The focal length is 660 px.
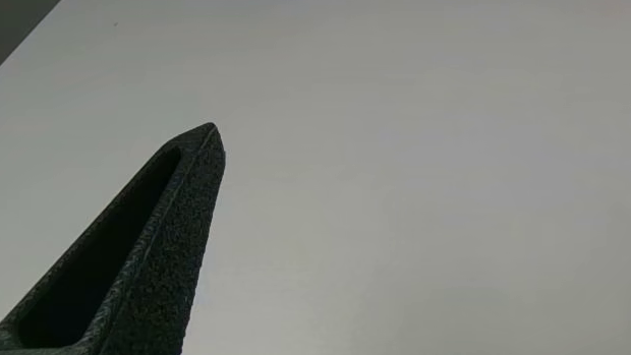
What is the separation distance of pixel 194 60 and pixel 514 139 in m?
0.204

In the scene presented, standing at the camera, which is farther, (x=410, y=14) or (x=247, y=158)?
(x=410, y=14)

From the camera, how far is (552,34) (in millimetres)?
378

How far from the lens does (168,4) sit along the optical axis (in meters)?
0.478

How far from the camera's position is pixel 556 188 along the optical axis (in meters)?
0.285

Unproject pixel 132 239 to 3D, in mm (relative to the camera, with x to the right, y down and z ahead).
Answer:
(-25, 9, 100)

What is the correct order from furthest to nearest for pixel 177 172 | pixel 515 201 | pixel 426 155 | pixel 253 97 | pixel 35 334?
1. pixel 253 97
2. pixel 426 155
3. pixel 515 201
4. pixel 177 172
5. pixel 35 334

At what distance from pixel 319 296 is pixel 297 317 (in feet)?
0.040

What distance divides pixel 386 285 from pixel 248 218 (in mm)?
75

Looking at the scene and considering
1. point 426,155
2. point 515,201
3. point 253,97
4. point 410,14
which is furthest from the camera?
point 410,14

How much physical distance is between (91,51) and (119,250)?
1.221ft

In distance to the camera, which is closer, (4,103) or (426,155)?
(426,155)

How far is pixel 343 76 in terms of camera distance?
37.7 cm

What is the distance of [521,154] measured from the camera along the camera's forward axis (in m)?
0.304

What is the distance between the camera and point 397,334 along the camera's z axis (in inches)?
9.69

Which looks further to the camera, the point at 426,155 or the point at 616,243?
the point at 426,155

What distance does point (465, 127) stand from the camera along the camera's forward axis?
0.327 meters

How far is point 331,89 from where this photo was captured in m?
0.370

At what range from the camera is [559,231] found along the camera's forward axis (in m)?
0.267

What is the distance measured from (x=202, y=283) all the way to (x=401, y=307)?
0.083 meters

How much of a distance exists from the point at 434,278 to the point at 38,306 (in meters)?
0.193

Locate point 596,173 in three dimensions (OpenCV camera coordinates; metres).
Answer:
(0.130, -0.002, 0.286)

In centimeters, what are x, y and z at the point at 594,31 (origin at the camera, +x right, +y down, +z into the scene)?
(16.8, -8.9, 37.3)
